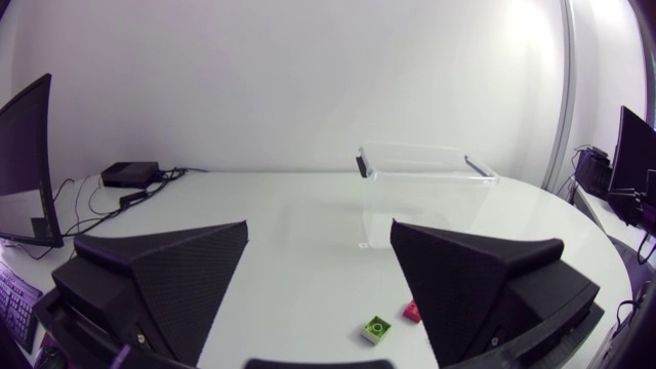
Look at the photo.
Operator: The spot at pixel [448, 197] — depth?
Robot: About 399 millimetres from the camera.
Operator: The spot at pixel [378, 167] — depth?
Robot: About 556 millimetres from the camera.
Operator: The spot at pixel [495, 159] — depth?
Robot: About 850 millimetres from the camera.
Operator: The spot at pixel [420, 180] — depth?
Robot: About 360 millimetres from the camera.
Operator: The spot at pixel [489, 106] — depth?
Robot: About 749 millimetres from the camera.
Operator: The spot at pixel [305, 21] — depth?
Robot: About 598 millimetres from the camera.
